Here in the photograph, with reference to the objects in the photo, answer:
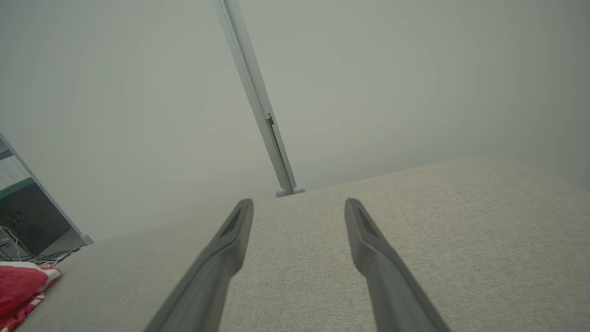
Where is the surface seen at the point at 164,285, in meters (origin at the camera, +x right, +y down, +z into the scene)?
(-0.190, 0.148, 0.330)

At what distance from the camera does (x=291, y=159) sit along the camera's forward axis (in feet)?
2.479

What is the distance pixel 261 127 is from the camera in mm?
729

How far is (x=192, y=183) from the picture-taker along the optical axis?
84.8cm

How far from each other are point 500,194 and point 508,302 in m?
0.177

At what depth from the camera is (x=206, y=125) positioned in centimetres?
74.2

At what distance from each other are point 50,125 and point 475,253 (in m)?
1.240

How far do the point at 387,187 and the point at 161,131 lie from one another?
2.410ft

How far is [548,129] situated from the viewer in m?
0.613

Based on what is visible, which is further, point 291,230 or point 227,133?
point 227,133

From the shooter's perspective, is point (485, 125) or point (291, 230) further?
point (485, 125)

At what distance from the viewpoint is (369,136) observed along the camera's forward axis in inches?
27.12

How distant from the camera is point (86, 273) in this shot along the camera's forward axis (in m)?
0.438

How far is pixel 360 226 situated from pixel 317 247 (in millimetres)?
229

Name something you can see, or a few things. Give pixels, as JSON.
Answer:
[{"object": "garment", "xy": [20, 283]}, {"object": "dark panel", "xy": [27, 226]}]

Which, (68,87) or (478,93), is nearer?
(478,93)

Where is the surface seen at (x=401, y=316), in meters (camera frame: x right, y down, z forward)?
(0.030, 0.036, 0.062)

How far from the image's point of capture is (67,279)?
44.1cm
